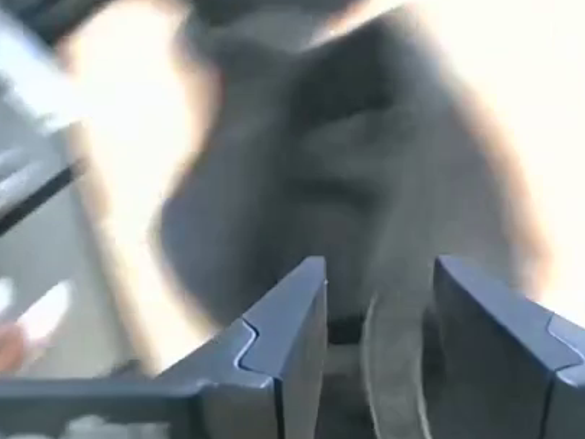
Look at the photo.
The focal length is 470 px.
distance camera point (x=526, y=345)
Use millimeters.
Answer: about 63 mm
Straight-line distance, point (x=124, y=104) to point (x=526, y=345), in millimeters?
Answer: about 508 mm
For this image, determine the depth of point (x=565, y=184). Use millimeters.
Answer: about 296 mm
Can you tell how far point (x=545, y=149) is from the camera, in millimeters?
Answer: about 305 mm
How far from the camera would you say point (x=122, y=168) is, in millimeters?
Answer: about 490 mm
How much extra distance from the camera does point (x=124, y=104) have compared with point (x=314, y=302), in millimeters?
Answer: about 424 mm
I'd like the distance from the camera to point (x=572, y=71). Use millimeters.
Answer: about 305 mm
